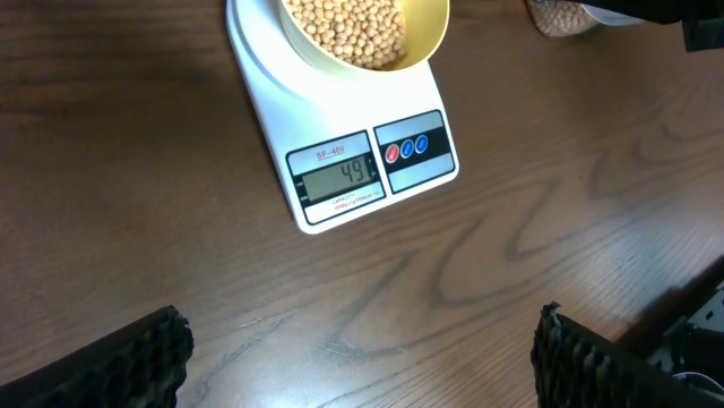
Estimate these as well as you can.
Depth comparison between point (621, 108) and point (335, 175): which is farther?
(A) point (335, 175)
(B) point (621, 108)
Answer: (B) point (621, 108)
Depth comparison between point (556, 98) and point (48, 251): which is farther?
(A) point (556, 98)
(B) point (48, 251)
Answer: (A) point (556, 98)
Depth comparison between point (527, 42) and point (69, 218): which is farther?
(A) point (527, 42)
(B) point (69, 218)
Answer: (A) point (527, 42)
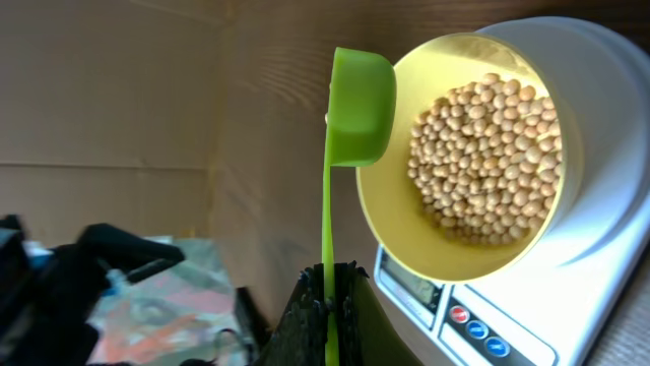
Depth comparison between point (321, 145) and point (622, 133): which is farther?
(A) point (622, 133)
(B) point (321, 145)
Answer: (B) point (321, 145)
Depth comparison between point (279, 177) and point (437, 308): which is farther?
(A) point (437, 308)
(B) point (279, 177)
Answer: (B) point (279, 177)
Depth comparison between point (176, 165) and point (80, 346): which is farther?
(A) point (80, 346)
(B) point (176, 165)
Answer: (B) point (176, 165)
